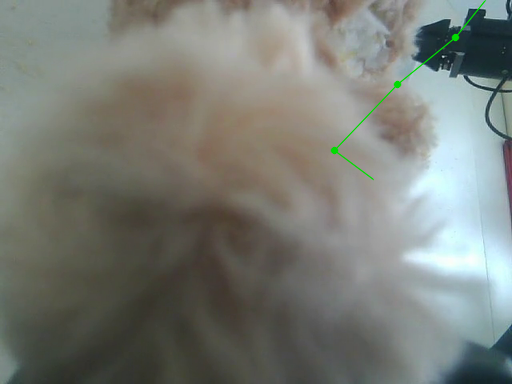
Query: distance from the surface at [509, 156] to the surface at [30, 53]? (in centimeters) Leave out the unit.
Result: 122.4
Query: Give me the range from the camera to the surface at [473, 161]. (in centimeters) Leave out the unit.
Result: 82.3
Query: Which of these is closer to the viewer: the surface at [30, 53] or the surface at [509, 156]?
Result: surface at [30, 53]
